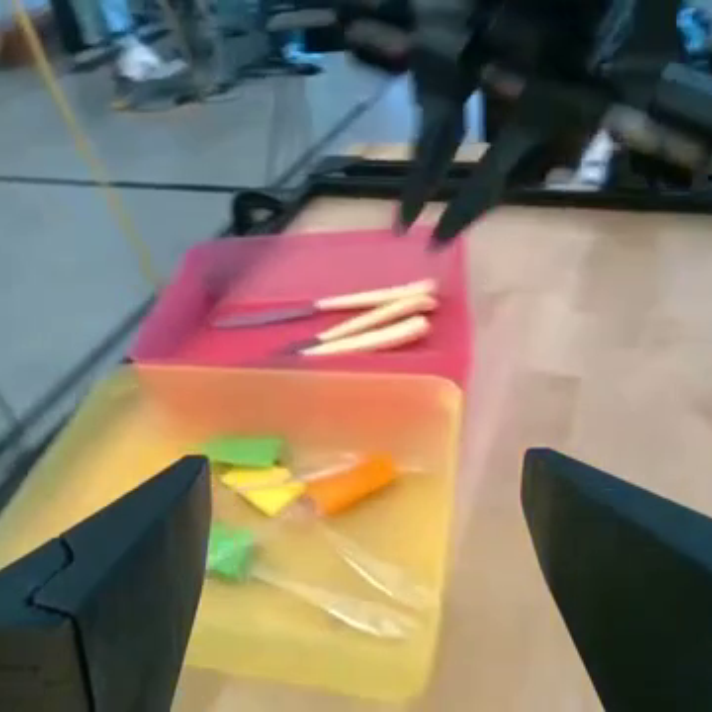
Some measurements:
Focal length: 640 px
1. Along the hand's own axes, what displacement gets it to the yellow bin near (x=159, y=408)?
Left: 12.1 centimeters, down: 14.6 centimeters, forward: 35.4 centimeters
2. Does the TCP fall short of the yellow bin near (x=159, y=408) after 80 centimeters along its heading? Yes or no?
No
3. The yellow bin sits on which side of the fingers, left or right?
left
